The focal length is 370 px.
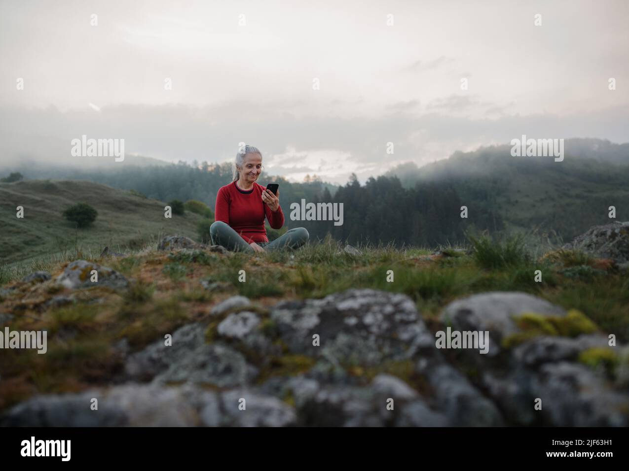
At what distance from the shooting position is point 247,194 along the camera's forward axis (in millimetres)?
7301

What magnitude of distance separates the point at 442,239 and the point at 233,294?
6594 centimetres

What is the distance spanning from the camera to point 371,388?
7.37ft

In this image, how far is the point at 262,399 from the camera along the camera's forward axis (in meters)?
2.24

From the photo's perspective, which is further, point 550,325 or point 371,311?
point 371,311

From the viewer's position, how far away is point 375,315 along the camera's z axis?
2974mm

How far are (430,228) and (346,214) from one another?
18.0 metres

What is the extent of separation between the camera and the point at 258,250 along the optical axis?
653 cm

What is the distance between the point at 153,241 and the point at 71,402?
7198 mm

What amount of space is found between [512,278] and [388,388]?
2.55 m

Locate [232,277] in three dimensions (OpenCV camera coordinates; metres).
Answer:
(-0.95, 0.48, 4.34)

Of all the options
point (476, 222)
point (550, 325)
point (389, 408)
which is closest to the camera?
point (389, 408)

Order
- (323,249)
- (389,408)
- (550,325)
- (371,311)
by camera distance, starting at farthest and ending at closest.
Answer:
1. (323,249)
2. (371,311)
3. (550,325)
4. (389,408)

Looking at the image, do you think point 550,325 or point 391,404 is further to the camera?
point 550,325

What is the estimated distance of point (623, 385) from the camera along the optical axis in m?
1.93

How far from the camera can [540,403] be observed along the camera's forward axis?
2.08 meters

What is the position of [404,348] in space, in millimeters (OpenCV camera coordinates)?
(633, 794, 2635)

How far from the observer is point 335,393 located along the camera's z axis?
224 centimetres

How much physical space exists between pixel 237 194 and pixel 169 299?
3923mm

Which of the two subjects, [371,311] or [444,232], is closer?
[371,311]

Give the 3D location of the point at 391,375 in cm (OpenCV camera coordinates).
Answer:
(49, 90, 240)

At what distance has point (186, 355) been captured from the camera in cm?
282

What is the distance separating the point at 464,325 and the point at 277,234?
1968 inches
